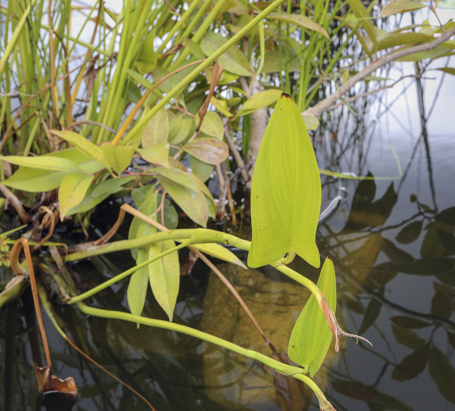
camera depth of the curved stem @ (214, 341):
39.3 cm.
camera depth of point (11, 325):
48.3 cm.
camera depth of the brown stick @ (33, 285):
41.8 cm.
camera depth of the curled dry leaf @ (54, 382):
40.6 cm.
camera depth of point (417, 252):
60.7 cm.
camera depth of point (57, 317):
49.5 cm.
